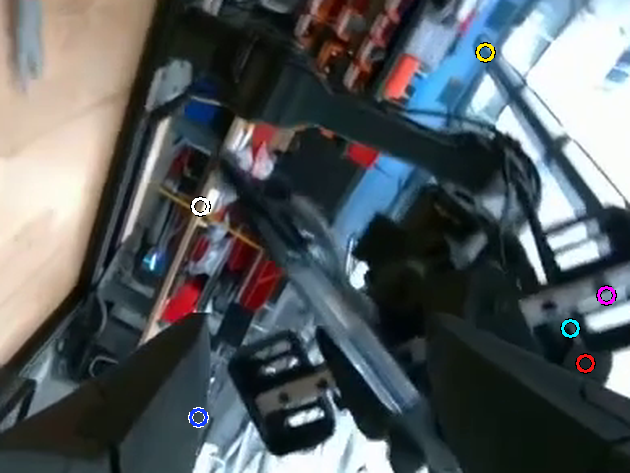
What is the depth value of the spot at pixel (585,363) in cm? 22.1 cm
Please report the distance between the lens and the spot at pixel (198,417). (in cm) 9.2 cm
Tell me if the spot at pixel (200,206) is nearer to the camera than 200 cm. No
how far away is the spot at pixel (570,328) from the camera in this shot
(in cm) 22.4 cm
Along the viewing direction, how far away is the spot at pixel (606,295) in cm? 21.9 cm
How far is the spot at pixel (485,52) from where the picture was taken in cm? 483.0 cm
